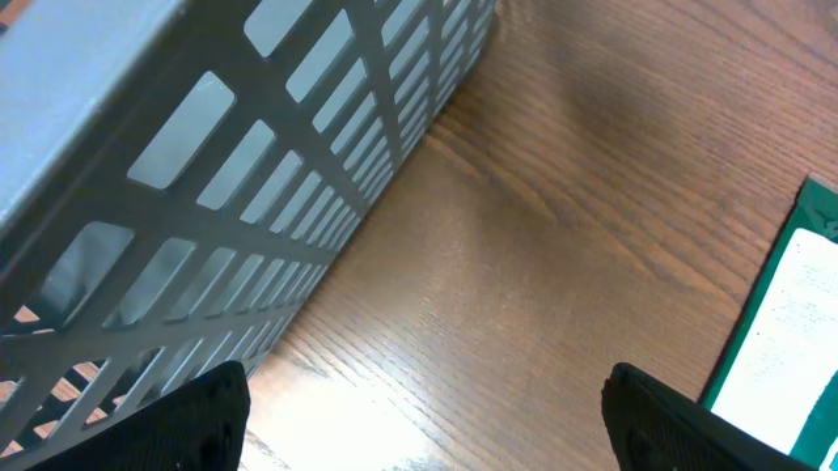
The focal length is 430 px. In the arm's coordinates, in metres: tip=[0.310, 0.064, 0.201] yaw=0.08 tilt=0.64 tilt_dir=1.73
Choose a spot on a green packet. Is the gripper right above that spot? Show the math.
Green packet: at (786, 342)
Spot straight below the gripper: (435, 339)
Gap right in the image ≈ 0.227 m
Gap up in the image ≈ 0.002 m
Image right, in the arm's axes = (cos(yaw), sin(yaw)) = (cos(0.08), sin(0.08)) = (0.997, 0.080)
Image up, in the arm's axes = (-sin(yaw), cos(yaw)) = (-0.080, 0.997)
Move = gap right × image right + gap up × image up = 0.227 × (0.997, 0.080) + 0.002 × (-0.080, 0.997) = (0.226, 0.020) m
Target = tip + move = (0.310, 0.064) + (0.226, 0.020) = (0.536, 0.084) m
Length of the move = √(0.226² + 0.020²) = 0.227 m
Lined up (within 0.02 m)? 0.227 ≥ 0.02, so no
